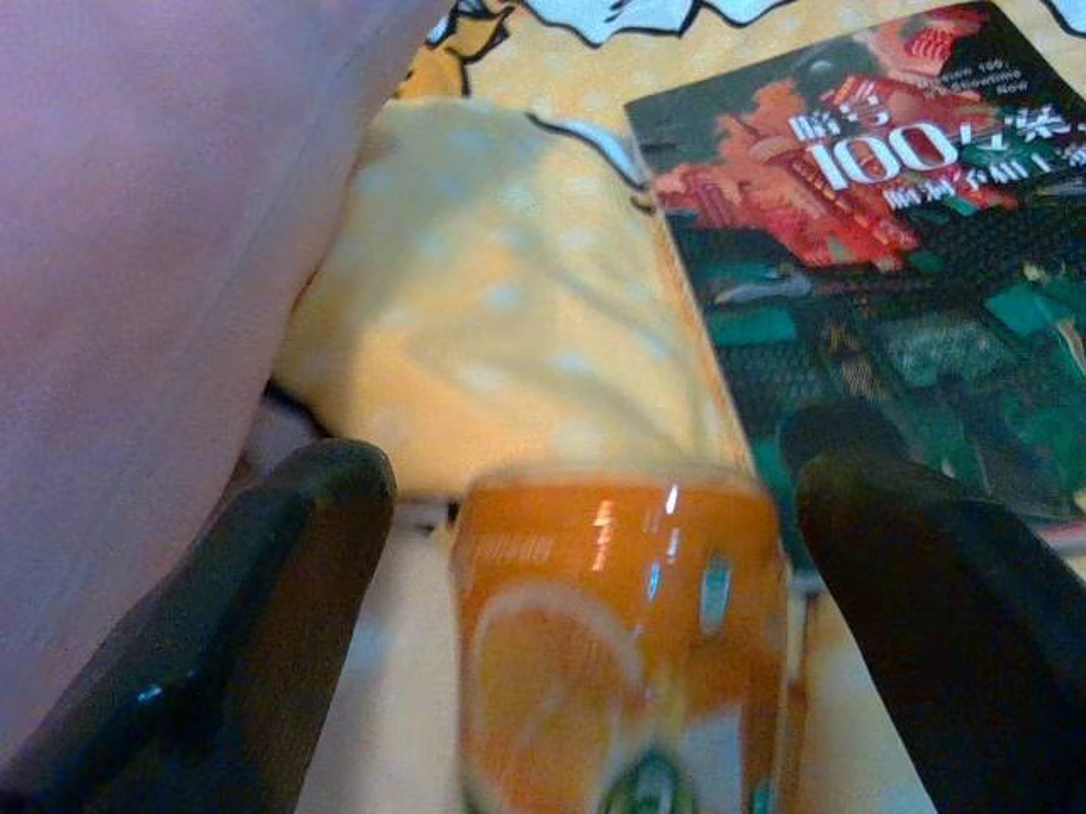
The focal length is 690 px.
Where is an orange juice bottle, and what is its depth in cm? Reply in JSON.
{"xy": [621, 643], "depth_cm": 9.6}
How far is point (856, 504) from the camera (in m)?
0.090
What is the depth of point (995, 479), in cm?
15.8
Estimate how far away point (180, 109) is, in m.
0.116
